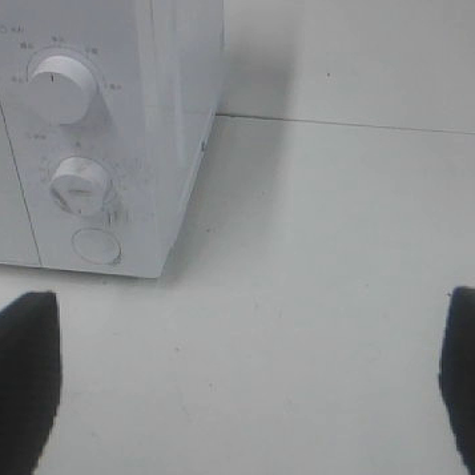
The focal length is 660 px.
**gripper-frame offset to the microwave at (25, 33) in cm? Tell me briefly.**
Roughly 12.3 cm left, 0.6 cm up and 28.5 cm forward.

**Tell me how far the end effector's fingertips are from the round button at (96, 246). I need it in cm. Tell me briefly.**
About 38.1 cm straight-line.

